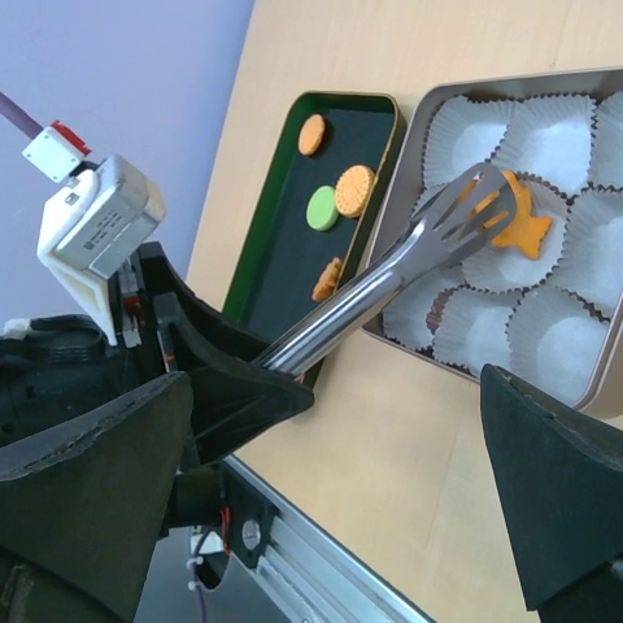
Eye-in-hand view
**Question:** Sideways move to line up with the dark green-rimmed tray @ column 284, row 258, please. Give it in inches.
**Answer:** Left: 2.6 inches

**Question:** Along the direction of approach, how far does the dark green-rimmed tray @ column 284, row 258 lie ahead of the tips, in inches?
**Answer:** 12.7 inches

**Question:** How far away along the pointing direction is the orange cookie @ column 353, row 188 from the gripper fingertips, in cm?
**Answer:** 30.6 centimeters

